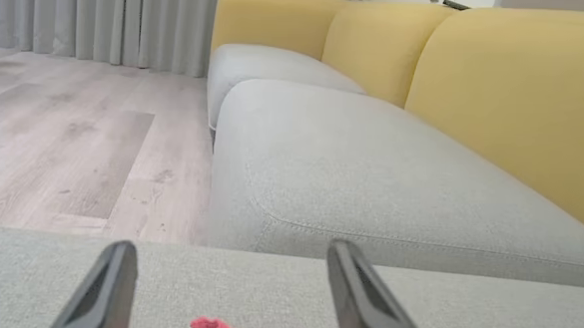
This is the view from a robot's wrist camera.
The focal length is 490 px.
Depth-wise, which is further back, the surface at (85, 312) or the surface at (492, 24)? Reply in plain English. The surface at (492, 24), by depth.
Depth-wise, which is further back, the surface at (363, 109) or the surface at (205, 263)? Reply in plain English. The surface at (363, 109), by depth.
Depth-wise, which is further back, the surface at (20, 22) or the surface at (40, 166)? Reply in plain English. The surface at (20, 22), by depth.
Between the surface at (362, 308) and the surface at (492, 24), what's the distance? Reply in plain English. Approximately 1.42 meters.
